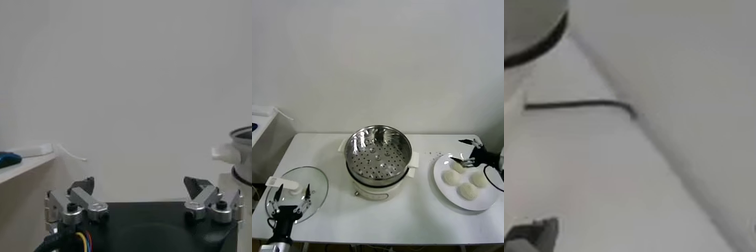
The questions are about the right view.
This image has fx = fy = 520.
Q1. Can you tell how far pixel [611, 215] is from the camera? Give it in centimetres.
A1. 51.5cm

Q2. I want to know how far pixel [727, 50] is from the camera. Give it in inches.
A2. 22.6in

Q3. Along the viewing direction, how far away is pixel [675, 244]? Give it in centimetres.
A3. 52.6cm

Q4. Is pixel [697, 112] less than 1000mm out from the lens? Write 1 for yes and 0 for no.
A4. 1

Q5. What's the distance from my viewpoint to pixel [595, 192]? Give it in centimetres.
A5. 52.8cm

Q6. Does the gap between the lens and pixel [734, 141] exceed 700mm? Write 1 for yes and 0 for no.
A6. 0

